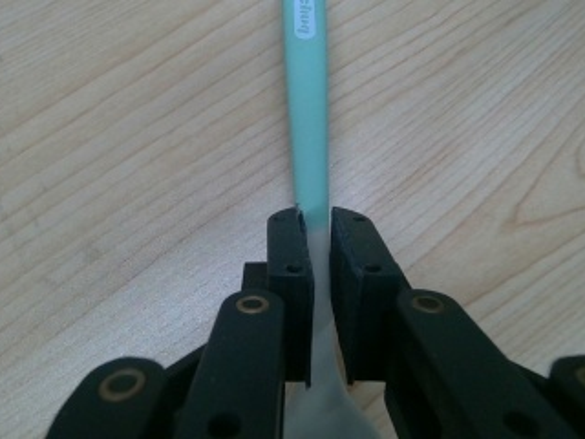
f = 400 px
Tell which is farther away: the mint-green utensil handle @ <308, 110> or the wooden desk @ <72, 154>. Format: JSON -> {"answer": "wooden desk"}
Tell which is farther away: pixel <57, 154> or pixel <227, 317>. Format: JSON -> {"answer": "pixel <57, 154>"}
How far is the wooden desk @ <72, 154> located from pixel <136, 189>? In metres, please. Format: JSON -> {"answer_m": 0.029}
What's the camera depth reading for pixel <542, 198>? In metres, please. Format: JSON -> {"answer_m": 0.128}
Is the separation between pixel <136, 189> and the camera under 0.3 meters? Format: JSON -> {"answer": true}
